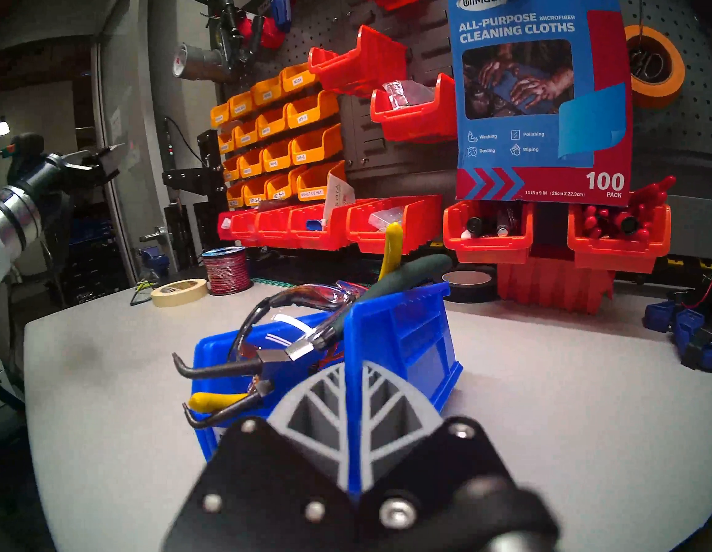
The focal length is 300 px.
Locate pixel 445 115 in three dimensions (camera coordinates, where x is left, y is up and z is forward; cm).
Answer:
(-11.7, 21.0, 37.6)

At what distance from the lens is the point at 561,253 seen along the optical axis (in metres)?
0.382

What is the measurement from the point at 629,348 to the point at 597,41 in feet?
1.032

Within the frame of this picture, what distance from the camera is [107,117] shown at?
4.998 ft

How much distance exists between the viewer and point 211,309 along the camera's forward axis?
21.06 inches

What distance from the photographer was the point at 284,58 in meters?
0.670

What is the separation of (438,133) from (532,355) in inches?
11.94

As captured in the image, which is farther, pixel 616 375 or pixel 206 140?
pixel 206 140

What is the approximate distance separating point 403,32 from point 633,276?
59.7 cm

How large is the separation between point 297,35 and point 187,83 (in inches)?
30.89

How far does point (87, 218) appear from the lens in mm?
3335

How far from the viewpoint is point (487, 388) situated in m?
0.258

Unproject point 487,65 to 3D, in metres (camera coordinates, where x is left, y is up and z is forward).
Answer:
(-0.136, 0.219, 0.282)

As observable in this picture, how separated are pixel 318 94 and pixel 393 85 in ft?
0.679

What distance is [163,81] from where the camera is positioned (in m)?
1.221

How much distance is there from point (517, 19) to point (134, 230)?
1988 millimetres

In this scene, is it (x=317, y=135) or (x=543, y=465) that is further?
(x=317, y=135)

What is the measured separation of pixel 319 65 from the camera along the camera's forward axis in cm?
44.0

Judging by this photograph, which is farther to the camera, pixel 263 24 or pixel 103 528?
pixel 263 24

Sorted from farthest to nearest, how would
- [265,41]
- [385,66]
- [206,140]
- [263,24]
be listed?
[206,140] > [265,41] > [263,24] > [385,66]

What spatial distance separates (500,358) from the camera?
0.994 feet

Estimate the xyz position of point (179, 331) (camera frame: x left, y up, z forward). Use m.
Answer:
(0.278, -0.085, 0.447)

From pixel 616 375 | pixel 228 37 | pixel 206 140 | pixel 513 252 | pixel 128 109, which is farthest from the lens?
pixel 128 109
